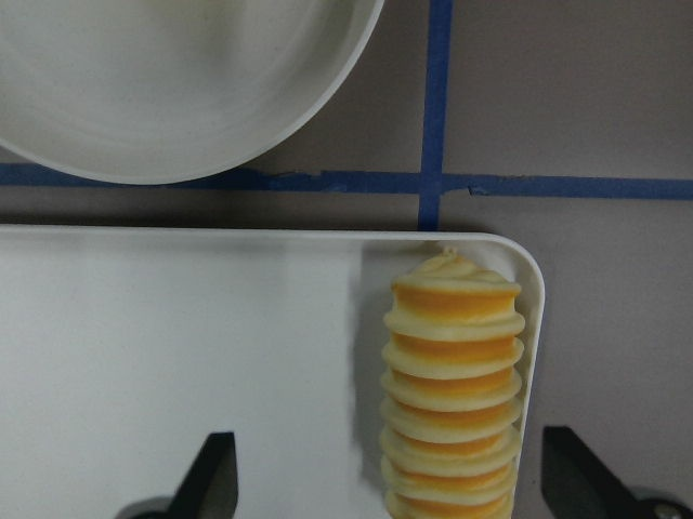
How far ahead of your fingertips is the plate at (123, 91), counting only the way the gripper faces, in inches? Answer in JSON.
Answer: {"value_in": 2.6}
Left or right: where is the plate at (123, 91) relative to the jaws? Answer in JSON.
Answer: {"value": "left"}
